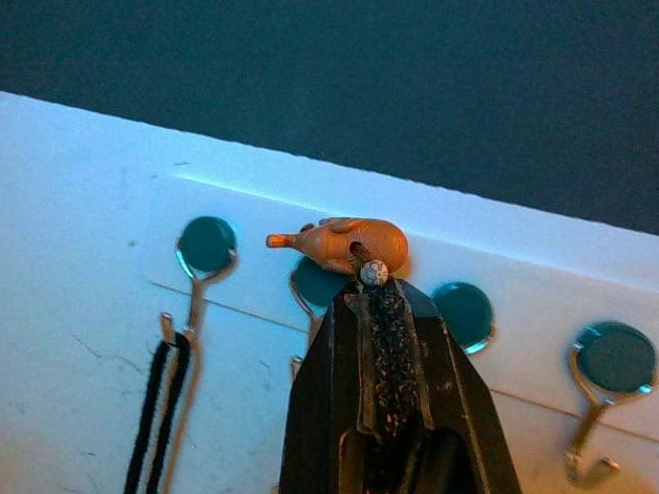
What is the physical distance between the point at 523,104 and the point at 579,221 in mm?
39

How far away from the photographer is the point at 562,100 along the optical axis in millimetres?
124

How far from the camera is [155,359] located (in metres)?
0.150

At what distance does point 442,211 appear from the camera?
13.0 cm

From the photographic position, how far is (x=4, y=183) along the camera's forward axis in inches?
6.59

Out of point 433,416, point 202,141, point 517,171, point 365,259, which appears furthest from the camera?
point 202,141

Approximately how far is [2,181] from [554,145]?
20.0cm

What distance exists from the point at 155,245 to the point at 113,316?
0.101 ft

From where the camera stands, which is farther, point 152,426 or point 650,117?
point 152,426

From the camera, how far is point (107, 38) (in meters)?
0.158

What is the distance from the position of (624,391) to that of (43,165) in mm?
210

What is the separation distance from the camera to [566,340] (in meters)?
0.120

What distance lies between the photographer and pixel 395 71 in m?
0.134

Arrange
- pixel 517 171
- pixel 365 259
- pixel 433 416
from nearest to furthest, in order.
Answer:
pixel 433 416 < pixel 365 259 < pixel 517 171

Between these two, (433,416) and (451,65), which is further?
(451,65)

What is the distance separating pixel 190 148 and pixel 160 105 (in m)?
0.021

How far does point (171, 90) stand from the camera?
152 mm

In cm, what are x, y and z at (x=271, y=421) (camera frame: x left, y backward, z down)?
(1.9, -13.9, 5.7)

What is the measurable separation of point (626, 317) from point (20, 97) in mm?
224

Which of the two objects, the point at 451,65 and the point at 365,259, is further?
the point at 451,65

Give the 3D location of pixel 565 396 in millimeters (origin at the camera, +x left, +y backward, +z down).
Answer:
(-67, -120, 43)

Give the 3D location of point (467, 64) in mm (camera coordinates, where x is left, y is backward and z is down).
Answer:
(-42, -129, -56)

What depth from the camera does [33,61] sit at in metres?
0.165
